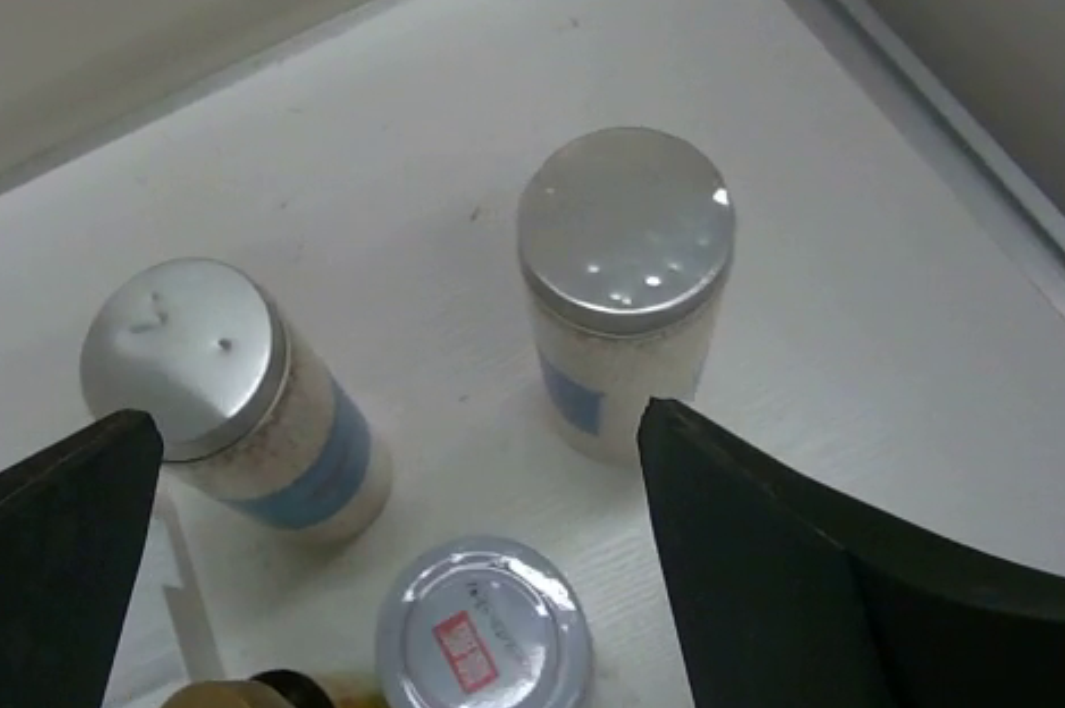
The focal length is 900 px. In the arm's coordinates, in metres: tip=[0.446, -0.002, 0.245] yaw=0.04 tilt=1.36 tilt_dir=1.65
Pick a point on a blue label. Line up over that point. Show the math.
Blue label: at (323, 489)
Spot straight below the gripper: (498, 573)
Offset right in the picture ≈ -0.061 m
Offset up in the picture ≈ 0.034 m
Picture right, in the arm's axes = (cos(yaw), sin(yaw)) = (cos(0.04), sin(0.04)) = (0.999, 0.040)
Picture up, in the arm's axes = (-sin(yaw), cos(yaw)) = (-0.040, 0.999)
Move = offset right × picture right + offset up × picture up = -0.061 × (0.999, 0.040) + 0.034 × (-0.040, 0.999) = (-0.062, 0.032) m
Goal = tip + move = (0.446, -0.002) + (-0.062, 0.032) = (0.384, 0.030) m
Length of the move = √((-0.062)² + 0.032²) = 0.070 m
Lined up before the move (within 0.02 m)? 0.070 ≥ 0.02, so no
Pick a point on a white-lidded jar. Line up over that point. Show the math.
White-lidded jar: at (627, 212)
Spot straight below the gripper: (498, 573)
Offset right in the picture ≈ 0.046 m
Offset up in the picture ≈ 0.079 m
Picture right, in the arm's axes = (cos(yaw), sin(yaw)) = (cos(0.04), sin(0.04)) = (0.999, 0.040)
Picture up, in the arm's axes = (-sin(yaw), cos(yaw)) = (-0.040, 0.999)
Move = offset right × picture right + offset up × picture up = 0.046 × (0.999, 0.040) + 0.079 × (-0.040, 0.999) = (0.043, 0.081) m
Goal = tip + move = (0.446, -0.002) + (0.043, 0.081) = (0.489, 0.079) m
Length of the move = √(0.043² + 0.081²) = 0.092 m
Lined up before the move (within 0.02 m)? 0.092 ≥ 0.02, so no
